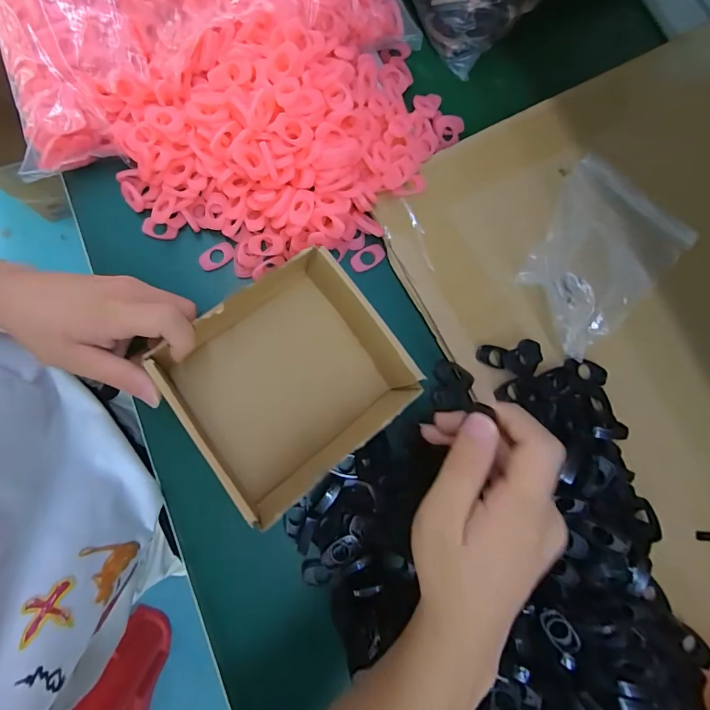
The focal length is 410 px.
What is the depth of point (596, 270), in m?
0.330
